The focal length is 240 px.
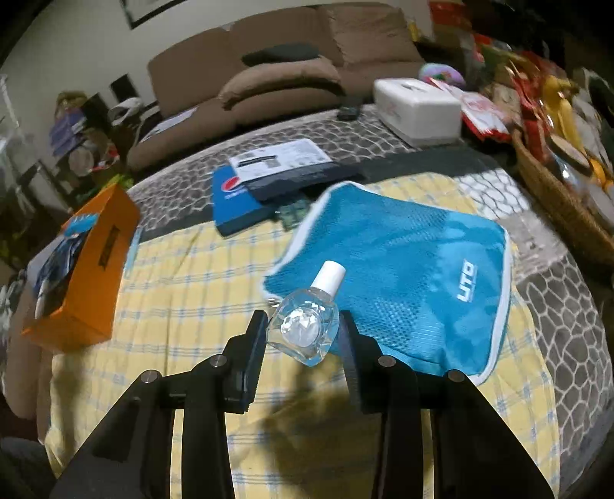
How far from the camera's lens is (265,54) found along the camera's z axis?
0.75 m

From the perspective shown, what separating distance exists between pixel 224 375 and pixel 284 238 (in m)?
0.22

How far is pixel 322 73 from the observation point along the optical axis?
2.428 feet

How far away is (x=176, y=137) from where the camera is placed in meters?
0.87

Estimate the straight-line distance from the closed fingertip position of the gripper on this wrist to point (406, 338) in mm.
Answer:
88

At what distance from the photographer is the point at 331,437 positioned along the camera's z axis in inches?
5.52

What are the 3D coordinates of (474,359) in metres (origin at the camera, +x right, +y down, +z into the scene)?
(0.126, 0.076, 0.125)

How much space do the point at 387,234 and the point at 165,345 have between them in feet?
0.87

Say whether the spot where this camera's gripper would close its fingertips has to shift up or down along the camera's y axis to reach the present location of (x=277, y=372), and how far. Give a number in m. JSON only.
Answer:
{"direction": "down", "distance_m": 0.063}

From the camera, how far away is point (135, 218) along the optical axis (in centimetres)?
39.3

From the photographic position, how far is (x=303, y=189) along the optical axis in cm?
31.8

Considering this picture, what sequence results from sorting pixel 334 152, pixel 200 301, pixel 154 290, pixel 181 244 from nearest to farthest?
pixel 200 301 → pixel 154 290 → pixel 181 244 → pixel 334 152

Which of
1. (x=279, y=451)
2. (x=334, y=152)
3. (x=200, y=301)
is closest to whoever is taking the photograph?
(x=279, y=451)

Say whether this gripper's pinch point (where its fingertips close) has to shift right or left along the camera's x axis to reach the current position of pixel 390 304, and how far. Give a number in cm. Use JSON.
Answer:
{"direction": "right", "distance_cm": 7.1}

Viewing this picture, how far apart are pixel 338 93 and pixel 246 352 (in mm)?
1050

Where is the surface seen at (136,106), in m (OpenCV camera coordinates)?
(-0.909, -0.822, 0.871)

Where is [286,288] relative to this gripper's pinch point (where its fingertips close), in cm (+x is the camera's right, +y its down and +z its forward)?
(-1.5, -0.7, 7.8)

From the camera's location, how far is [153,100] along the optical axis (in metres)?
1.19

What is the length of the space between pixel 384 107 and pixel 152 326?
1.724ft

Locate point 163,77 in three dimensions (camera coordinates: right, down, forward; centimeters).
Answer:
(-91.7, -118.2, 103.6)

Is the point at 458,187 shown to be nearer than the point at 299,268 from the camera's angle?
No

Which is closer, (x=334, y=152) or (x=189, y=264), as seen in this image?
(x=189, y=264)

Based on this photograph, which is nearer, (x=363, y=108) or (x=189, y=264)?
(x=189, y=264)

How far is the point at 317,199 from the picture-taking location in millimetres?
305

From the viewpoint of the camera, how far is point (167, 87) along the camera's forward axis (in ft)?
3.55

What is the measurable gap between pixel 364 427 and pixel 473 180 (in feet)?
1.14

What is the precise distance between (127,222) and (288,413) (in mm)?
428
